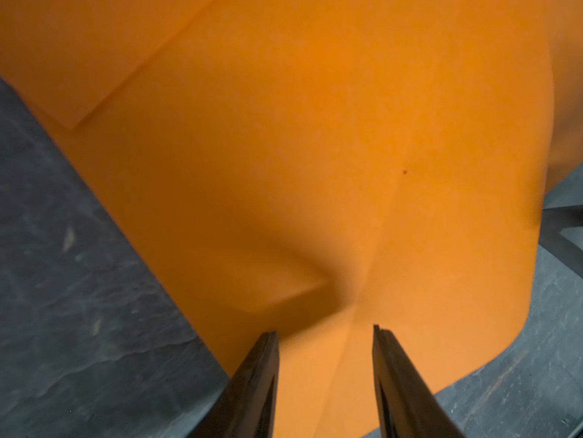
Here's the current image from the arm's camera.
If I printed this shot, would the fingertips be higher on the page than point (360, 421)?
Yes.

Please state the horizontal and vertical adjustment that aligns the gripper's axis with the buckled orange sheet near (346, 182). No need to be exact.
Right by 0.01 metres, up by 0.05 metres.

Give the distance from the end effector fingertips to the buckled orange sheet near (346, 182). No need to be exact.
0.06 metres.

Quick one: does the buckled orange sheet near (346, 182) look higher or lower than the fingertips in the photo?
Higher.

